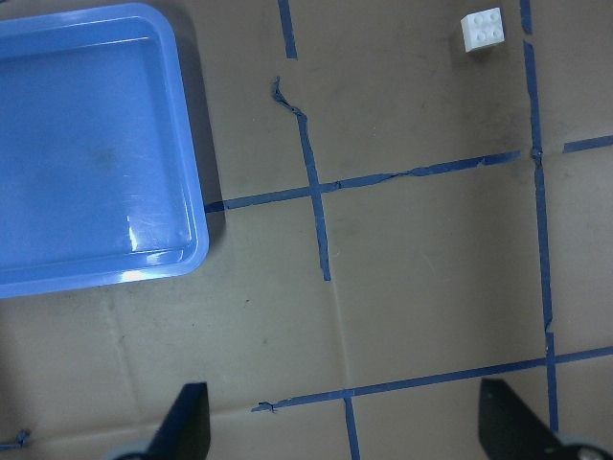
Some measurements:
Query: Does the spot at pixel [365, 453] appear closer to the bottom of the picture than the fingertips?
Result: yes
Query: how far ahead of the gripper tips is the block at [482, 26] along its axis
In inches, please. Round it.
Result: 11
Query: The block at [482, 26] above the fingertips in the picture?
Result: yes
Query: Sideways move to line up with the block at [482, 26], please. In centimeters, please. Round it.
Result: 15 right
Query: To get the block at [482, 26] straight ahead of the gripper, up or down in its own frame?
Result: up
